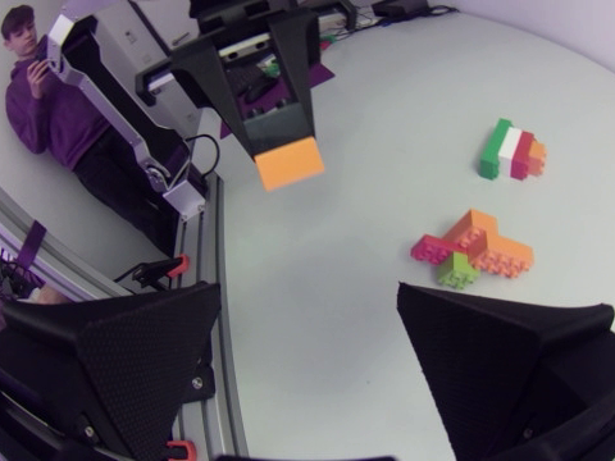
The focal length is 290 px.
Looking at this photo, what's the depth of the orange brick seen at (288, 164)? about 14.3cm
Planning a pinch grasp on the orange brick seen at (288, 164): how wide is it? about 1.9cm
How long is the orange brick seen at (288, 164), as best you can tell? about 3.2cm
